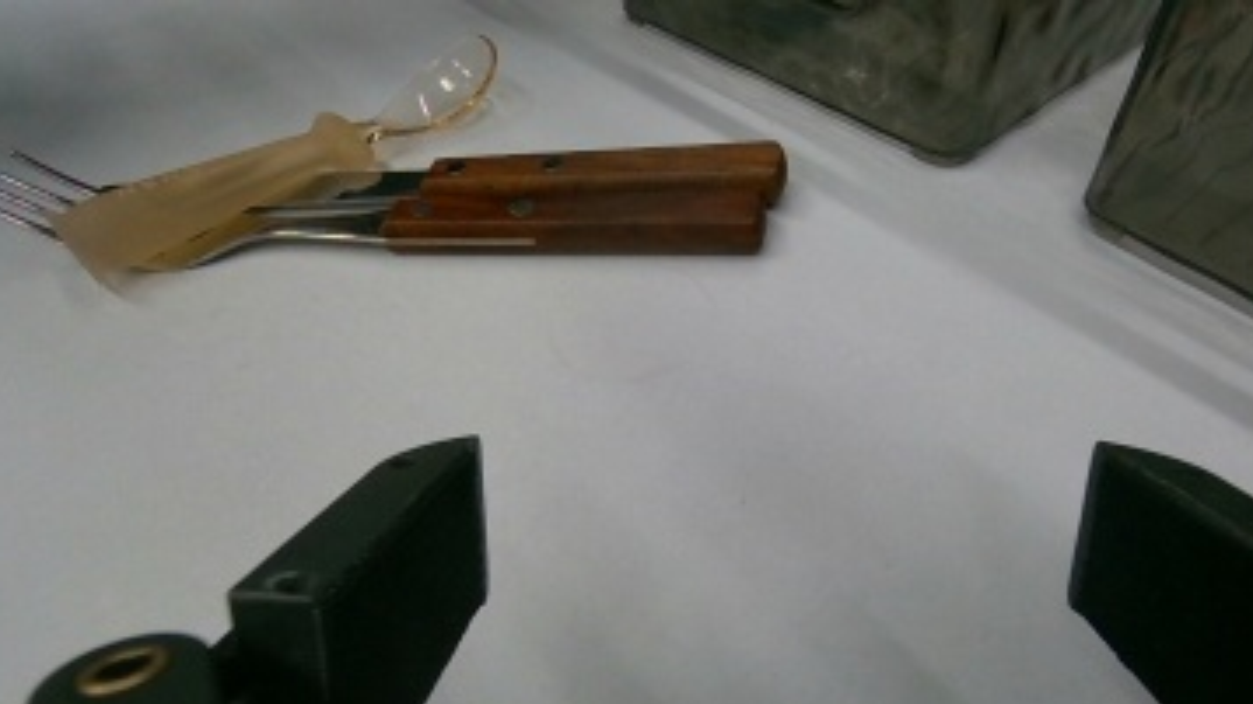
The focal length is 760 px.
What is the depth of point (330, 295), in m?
0.192
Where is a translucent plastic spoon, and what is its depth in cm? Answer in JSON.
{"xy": [138, 229], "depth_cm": 19.2}
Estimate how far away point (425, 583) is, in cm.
7.9
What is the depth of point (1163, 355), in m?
0.161
